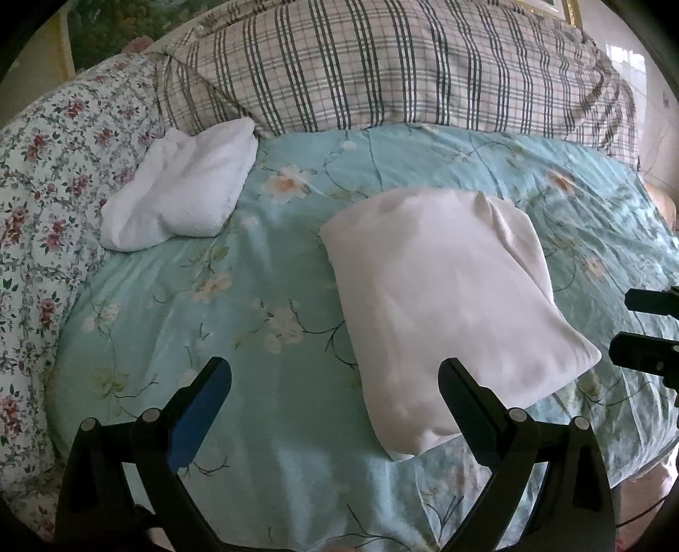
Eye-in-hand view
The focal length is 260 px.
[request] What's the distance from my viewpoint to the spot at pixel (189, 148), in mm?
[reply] 480 mm
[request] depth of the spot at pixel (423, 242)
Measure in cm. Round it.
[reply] 24 cm
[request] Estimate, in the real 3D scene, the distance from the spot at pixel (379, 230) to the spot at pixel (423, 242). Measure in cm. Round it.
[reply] 5 cm
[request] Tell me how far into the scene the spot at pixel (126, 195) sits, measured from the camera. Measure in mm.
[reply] 398 mm
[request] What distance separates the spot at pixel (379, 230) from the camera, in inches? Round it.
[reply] 10 in
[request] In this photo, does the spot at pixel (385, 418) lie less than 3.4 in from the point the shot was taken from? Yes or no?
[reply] no
